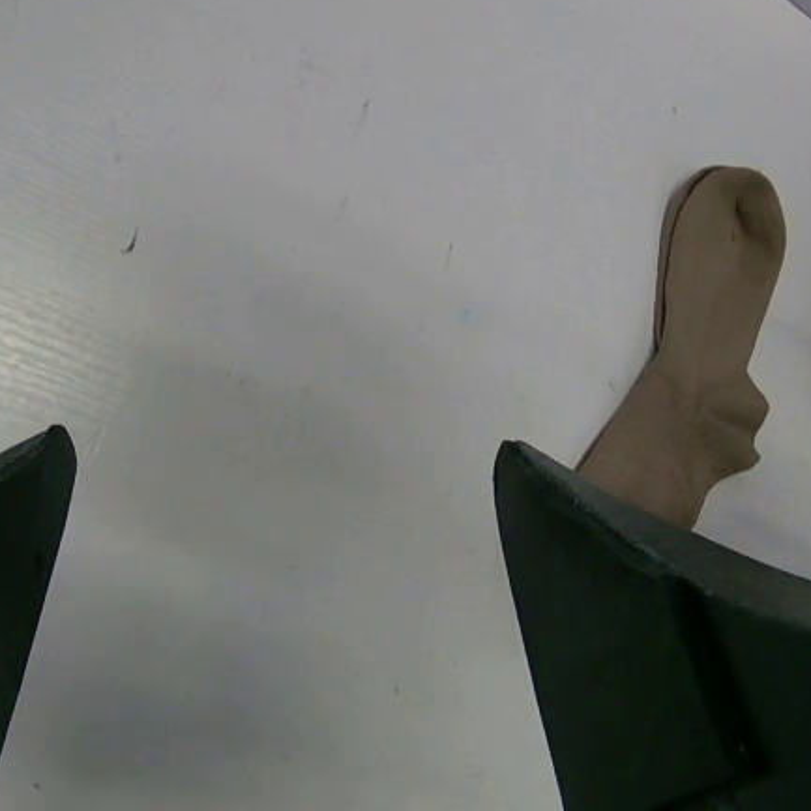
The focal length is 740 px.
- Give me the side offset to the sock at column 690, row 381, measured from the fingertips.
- 22.9 centimetres to the right
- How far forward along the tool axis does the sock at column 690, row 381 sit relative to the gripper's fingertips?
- roughly 19.1 centimetres
